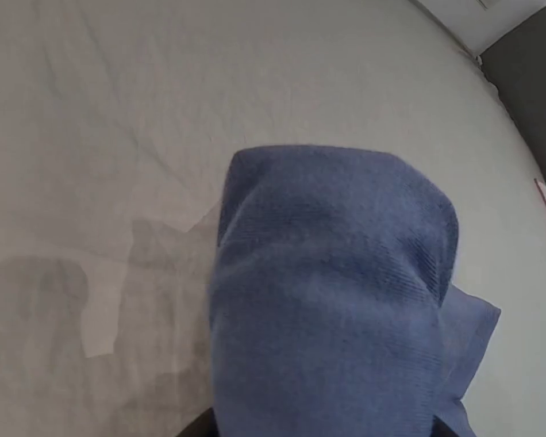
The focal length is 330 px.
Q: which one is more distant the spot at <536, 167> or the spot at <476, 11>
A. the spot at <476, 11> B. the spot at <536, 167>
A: A
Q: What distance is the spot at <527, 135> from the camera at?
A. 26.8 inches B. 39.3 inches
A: B
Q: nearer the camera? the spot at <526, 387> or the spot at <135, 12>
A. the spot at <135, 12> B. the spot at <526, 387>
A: A
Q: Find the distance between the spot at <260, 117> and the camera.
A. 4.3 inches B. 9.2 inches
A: B
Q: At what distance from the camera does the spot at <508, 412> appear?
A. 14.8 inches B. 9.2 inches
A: B
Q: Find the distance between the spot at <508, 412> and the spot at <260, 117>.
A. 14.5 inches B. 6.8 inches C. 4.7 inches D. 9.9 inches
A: A
